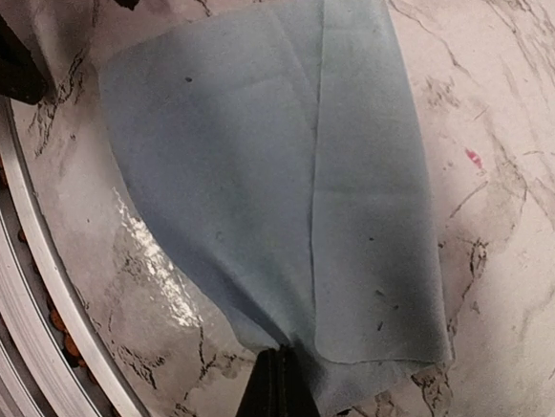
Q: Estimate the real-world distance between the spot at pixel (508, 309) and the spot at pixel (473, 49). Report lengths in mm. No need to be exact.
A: They're about 106 millimetres apart.
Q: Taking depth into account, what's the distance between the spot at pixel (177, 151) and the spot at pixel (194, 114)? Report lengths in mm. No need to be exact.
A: The distance is about 13 millimetres.
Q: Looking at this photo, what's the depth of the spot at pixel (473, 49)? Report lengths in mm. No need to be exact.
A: Roughly 109 millimetres.
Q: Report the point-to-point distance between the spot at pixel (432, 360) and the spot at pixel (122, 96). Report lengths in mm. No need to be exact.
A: approx 141 millimetres
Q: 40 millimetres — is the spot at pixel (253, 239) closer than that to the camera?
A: no
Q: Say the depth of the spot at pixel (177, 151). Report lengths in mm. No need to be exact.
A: It's roughly 98 millimetres from the lens.
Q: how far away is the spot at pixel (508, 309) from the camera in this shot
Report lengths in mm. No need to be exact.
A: Looks like 104 millimetres.
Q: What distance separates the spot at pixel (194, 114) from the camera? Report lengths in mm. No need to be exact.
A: Somewhere near 99 millimetres.
